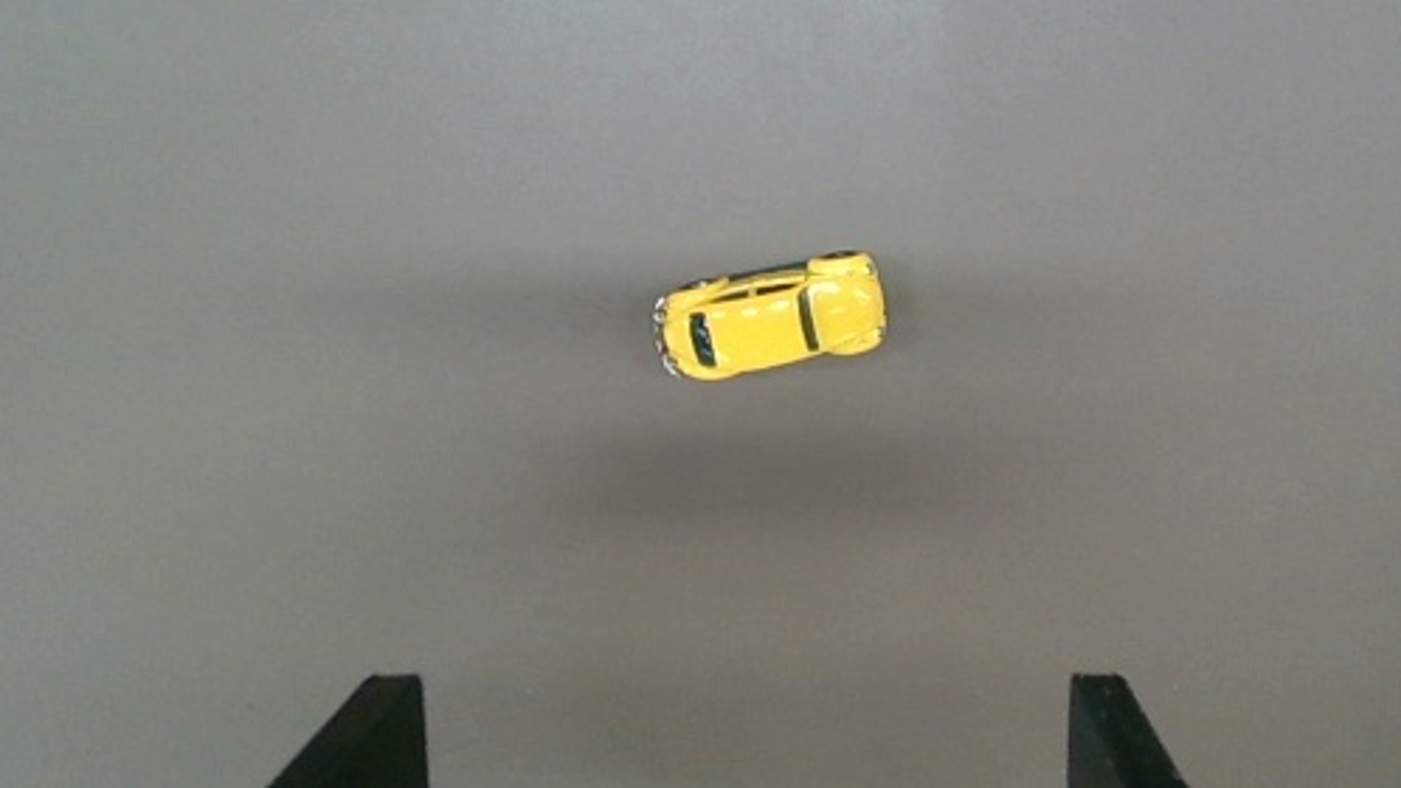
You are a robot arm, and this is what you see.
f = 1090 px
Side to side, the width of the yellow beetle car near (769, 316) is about 0.043m.
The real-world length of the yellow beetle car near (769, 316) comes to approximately 0.106m.
